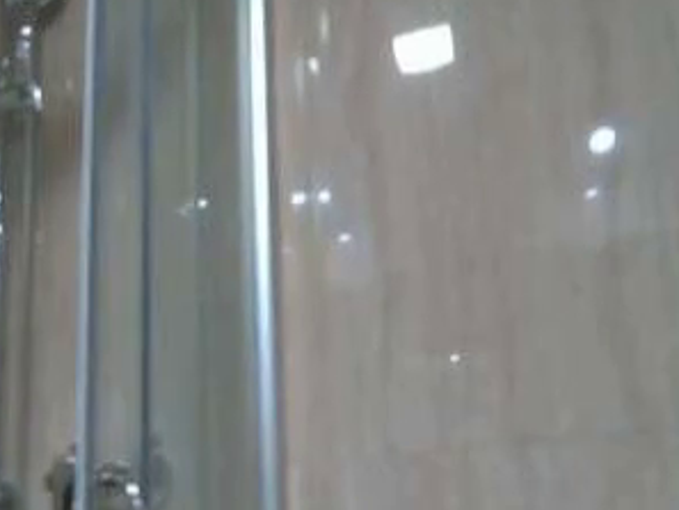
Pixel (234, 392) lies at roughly 1.108 m from the camera.
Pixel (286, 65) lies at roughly 1.289 m from the camera.
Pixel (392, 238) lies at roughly 1.197 m from the camera.
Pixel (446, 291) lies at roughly 1.162 m from the camera.
